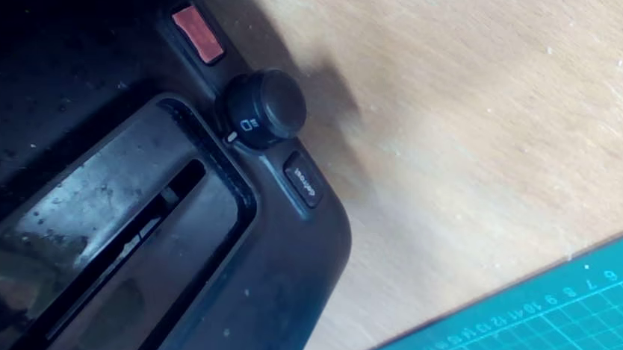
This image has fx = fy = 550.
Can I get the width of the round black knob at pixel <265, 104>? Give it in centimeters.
~3.8 cm

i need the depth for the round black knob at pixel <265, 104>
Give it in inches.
~10.0 in

